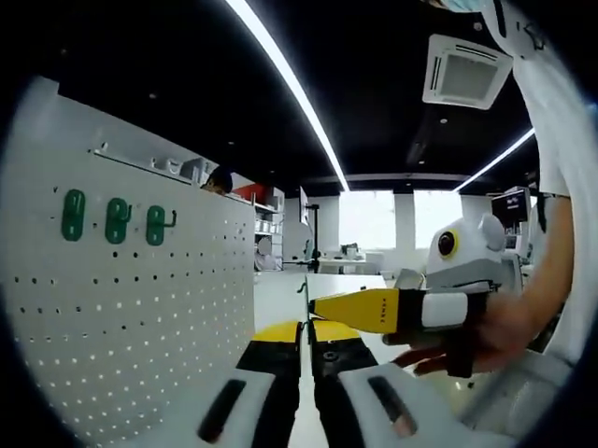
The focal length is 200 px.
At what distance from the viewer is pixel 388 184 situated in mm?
5185

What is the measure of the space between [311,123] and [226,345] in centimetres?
268.0

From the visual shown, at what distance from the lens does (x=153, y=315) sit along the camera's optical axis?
0.532 feet

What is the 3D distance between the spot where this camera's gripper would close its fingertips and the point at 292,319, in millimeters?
668

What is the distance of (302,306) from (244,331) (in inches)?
23.31

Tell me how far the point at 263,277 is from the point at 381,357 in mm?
1349

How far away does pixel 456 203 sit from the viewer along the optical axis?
4.647 metres

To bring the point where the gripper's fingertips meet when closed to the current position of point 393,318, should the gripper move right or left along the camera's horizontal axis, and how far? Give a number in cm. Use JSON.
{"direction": "right", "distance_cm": 5.3}

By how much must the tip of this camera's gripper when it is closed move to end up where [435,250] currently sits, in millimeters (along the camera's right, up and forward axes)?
(132, 29, 35)

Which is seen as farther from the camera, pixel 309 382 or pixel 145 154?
pixel 145 154

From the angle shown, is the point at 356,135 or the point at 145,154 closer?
the point at 145,154

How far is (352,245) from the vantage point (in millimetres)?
4148

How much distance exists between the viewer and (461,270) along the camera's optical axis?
0.122 meters

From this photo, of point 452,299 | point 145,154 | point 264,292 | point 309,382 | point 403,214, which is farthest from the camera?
point 403,214

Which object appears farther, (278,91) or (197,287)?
(278,91)

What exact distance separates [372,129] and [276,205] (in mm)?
2780

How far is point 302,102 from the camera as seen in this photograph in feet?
6.356

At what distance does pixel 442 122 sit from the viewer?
2.027 m

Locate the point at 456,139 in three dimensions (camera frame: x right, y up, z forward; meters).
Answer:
(2.634, 1.512, 2.344)

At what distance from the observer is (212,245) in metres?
0.271

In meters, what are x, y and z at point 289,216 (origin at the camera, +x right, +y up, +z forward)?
(-0.356, 0.335, 5.489)

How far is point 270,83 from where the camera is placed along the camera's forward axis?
184.2 centimetres

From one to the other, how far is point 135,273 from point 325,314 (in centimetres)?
19.2

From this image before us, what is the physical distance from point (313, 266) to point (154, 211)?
208.4 cm

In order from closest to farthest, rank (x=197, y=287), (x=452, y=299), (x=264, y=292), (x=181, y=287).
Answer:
(x=452, y=299) < (x=181, y=287) < (x=197, y=287) < (x=264, y=292)

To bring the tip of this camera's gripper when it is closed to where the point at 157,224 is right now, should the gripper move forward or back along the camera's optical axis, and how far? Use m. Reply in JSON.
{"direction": "forward", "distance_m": 0.056}

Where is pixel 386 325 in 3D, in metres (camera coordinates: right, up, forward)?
(0.046, -0.053, 0.092)
